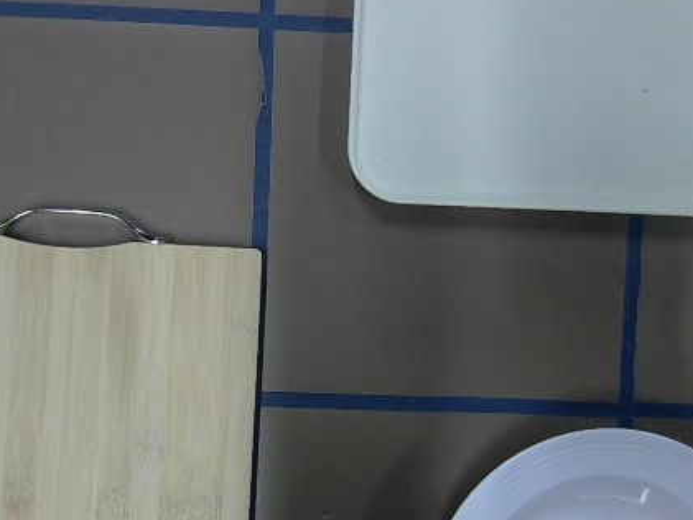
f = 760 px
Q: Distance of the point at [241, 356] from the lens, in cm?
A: 47.3 cm
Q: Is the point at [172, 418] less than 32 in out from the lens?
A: yes
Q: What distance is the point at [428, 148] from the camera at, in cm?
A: 49.3 cm
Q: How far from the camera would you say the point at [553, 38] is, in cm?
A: 50.7 cm
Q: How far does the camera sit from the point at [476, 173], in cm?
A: 49.6 cm
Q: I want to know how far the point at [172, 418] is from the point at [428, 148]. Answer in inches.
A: 9.2 in
